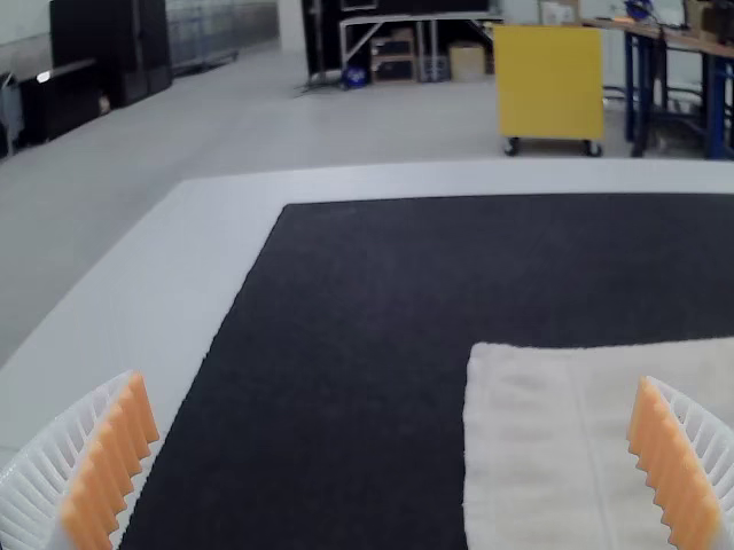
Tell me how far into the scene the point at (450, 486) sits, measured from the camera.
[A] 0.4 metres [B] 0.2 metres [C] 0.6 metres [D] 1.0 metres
A
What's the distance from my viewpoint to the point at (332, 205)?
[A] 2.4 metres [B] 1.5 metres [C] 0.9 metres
C
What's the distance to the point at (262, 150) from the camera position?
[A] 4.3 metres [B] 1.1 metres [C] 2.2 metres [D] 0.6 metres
A
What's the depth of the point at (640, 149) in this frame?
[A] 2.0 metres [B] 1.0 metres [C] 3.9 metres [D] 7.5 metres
C
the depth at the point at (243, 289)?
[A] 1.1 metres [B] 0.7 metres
B
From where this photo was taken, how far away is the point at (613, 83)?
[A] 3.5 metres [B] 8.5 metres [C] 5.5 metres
C
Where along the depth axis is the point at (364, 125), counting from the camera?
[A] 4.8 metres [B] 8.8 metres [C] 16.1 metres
A
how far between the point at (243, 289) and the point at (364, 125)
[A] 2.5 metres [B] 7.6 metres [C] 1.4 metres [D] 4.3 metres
D
